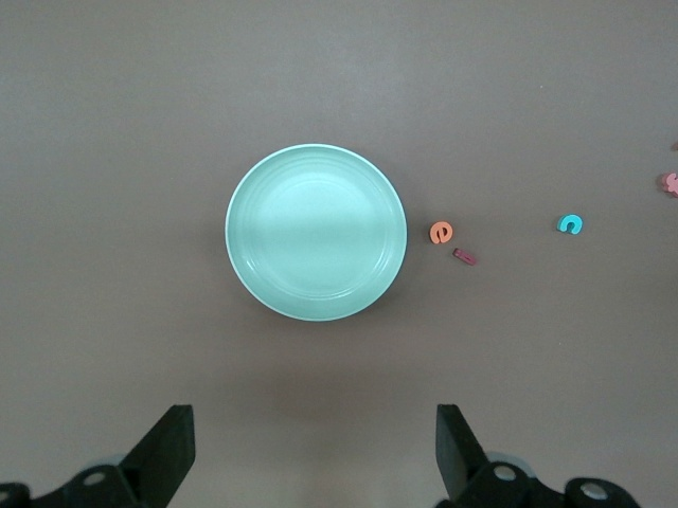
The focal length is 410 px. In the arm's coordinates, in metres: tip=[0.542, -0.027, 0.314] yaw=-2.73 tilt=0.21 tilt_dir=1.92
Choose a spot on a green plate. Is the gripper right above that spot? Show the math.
Green plate: at (316, 228)
Spot straight below the gripper: (336, 232)
Offset right in the image ~ -0.022 m
Offset up in the image ~ 0.005 m
Image right, in the arm's axes = (cos(yaw), sin(yaw)) = (cos(-2.73), sin(-2.73)) = (-0.916, -0.400)
Image up, in the arm's axes = (-sin(yaw), cos(yaw)) = (0.400, -0.916)
Move = offset right * image right + offset up * image up = -0.022 * (-0.916, -0.400) + 0.005 * (0.400, -0.916) = (0.022, 0.004) m
New position = tip + move = (0.542, -0.027) + (0.022, 0.004) = (0.564, -0.023) m
Distance to move = sqrt(0.022**2 + 0.004**2) = 0.022 m
Lined up (within 0.02 m)? 0.022 >= 0.02, so no
